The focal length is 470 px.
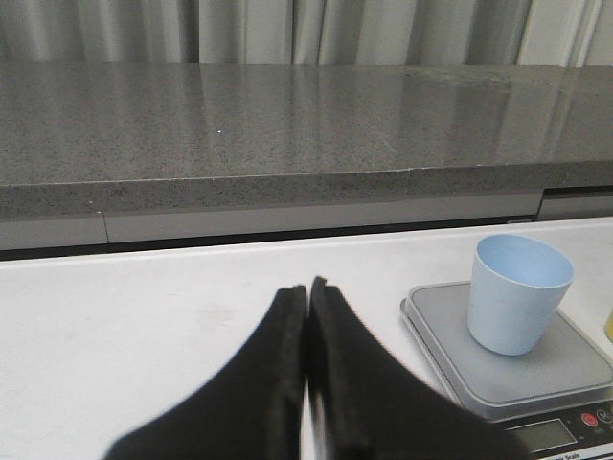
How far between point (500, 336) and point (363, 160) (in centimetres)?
28.9

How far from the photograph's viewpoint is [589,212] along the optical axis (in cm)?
70.7

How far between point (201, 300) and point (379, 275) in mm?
206

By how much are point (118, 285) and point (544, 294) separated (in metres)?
0.419

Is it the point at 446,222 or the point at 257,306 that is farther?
the point at 446,222

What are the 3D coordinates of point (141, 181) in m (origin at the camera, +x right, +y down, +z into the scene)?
(-0.187, -0.031, 0.531)

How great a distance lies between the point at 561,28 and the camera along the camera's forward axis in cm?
119.9

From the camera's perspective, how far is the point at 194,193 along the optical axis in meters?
0.550

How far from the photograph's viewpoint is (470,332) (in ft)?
1.374

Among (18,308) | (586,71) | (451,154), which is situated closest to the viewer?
(18,308)

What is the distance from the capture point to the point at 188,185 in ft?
1.784

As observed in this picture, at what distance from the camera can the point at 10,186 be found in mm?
506

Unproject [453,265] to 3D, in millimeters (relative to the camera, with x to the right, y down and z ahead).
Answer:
(179, 70, 579)

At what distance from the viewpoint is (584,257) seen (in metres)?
0.605

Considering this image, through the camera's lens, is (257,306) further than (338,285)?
No

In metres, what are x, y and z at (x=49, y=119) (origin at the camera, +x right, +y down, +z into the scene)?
(-0.377, -0.131, 0.693)

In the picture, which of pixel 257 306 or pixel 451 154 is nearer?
pixel 257 306

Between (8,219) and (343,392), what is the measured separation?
570mm

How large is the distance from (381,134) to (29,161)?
0.466 metres

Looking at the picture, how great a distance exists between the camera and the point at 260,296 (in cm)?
51.2

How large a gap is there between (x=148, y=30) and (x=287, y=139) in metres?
0.589

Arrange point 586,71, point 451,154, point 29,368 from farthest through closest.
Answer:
point 586,71, point 451,154, point 29,368

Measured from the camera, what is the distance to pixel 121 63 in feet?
3.404
